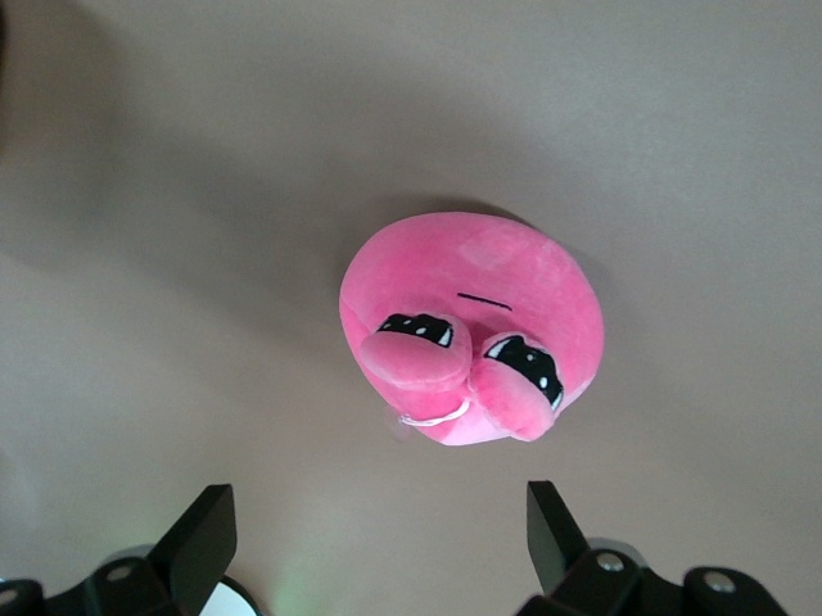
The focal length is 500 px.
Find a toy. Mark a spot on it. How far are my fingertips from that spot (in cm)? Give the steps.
Where the fingertips would meet: pixel (381, 490), depth ≈ 16.4 cm
Toy: pixel (473, 329), depth ≈ 28.8 cm
Ahead = object depth − fingertip depth = 28.8 − 16.4 = 12.4 cm
Right of the fingertips ≈ 4.5 cm
Down from the fingertips ≈ -4.9 cm
Straight-line distance = √(ahead² + right² + down²) = √(12.4² + 4.5² + (-4.9)²) = 14.1 cm
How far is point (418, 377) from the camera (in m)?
0.24
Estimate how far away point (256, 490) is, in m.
0.56
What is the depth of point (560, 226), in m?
0.39
